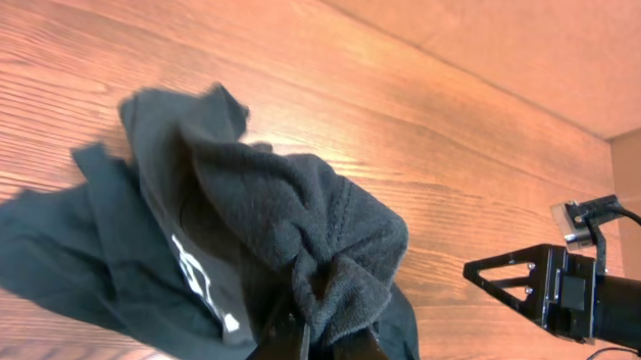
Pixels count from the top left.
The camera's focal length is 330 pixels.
- What is the distance between the camera and the spot at pixel [478, 46] in centimeters? Roughly is fine. Number only.
= 61
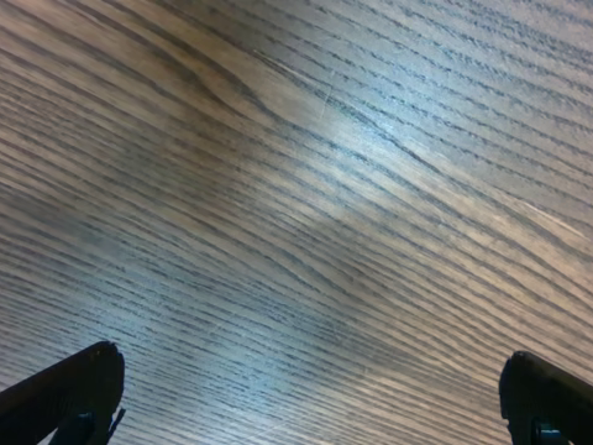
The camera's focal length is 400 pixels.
- What is the distance between the camera and the spot at pixel [114, 309] in centimeters? Roughly is fine. Number only.
= 14
